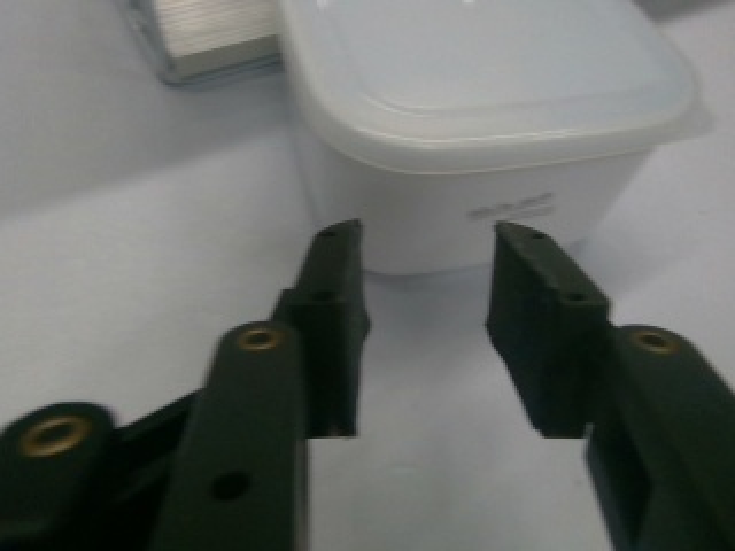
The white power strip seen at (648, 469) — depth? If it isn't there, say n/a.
n/a

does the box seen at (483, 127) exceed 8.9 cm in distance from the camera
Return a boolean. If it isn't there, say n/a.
True

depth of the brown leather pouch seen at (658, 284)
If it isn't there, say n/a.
n/a

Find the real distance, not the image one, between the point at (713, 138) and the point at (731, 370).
~12.3 cm.

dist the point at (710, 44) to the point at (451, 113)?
~23.8 cm.

